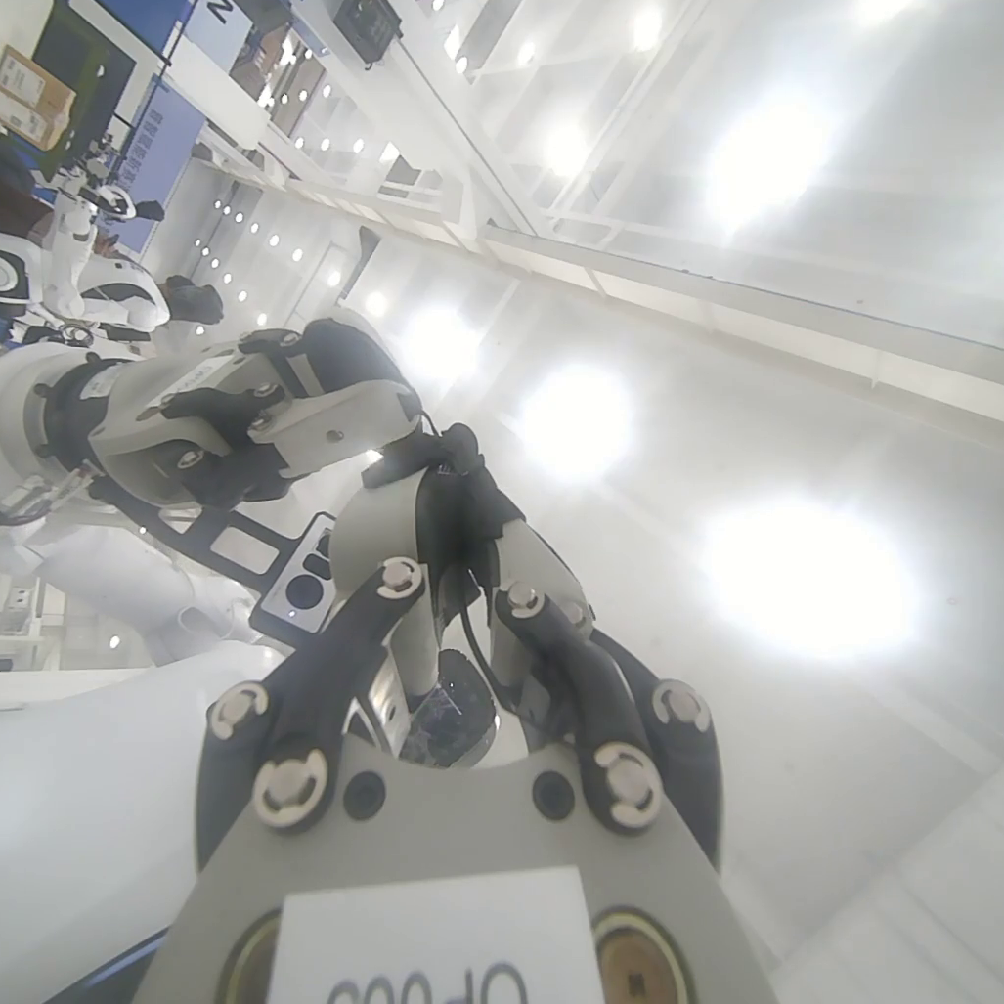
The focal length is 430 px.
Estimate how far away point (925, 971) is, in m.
1.25
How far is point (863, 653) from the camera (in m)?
1.76
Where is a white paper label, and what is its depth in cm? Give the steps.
Position in the image: (513, 938)
Edge pixels: (280, 935), (590, 935)
Size in pixels = 590 - 280 = 310 px
True size ≈ 3.7 cm
Depth = focal length * true size / size in pixels = 430 * 3.7 / 310 = 5.1 cm
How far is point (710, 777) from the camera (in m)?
0.07
